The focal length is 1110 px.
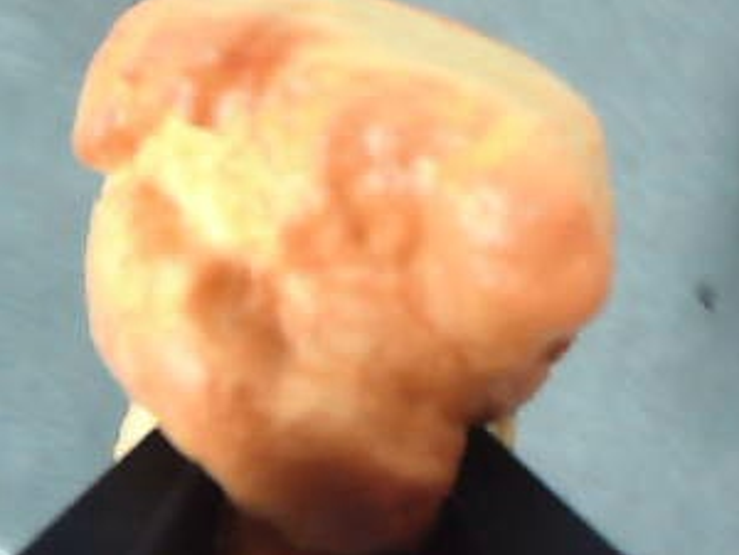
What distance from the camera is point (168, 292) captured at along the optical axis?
9.1 cm

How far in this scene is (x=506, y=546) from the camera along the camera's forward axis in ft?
0.293

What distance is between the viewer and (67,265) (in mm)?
351

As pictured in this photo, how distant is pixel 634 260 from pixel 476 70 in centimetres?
20.5

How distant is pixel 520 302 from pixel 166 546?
0.035 meters

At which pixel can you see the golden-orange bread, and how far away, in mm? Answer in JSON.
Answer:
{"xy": [341, 230], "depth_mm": 90}

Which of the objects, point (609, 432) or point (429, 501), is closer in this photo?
point (429, 501)

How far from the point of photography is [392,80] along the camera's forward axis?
3.72 inches

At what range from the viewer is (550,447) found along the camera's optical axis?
299mm

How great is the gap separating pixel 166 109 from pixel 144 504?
1.32 inches

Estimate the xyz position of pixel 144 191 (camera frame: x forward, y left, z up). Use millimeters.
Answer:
(95, 20, 7)

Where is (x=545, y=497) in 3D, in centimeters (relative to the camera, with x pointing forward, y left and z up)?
(9.7, -1.5, -1.8)

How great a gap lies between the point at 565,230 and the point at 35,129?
11.96 inches

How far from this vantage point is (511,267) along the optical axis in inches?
3.45

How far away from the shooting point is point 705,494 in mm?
286

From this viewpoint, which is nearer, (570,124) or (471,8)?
(570,124)

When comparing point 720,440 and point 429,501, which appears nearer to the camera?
point 429,501

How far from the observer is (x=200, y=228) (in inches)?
3.64
